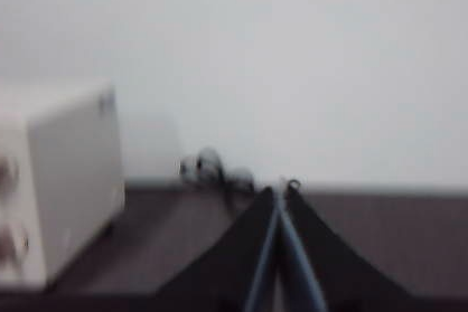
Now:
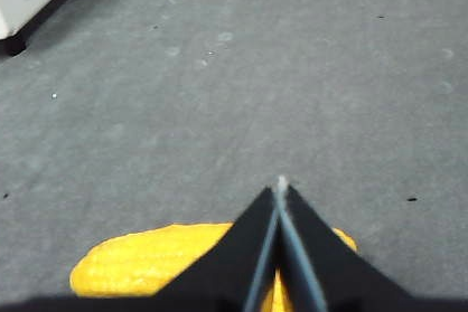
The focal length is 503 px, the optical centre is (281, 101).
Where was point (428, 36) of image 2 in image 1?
hidden
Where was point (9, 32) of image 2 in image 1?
[47, 280]
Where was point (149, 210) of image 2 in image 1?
out of view
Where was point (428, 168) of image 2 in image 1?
out of view
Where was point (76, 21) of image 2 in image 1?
[103, 263]
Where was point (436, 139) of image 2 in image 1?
out of view
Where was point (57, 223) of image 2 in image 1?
out of view
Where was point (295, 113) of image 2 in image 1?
out of view
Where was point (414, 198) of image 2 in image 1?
out of view
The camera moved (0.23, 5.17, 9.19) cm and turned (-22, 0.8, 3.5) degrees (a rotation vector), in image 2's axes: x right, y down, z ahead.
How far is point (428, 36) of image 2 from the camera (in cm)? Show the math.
Same point in image 1: hidden, so can't triangulate
Depth by eye ~ 44.7 cm
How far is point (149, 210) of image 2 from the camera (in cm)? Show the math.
Same point in image 1: out of view, so can't triangulate
Depth by eye ~ 29.6 cm
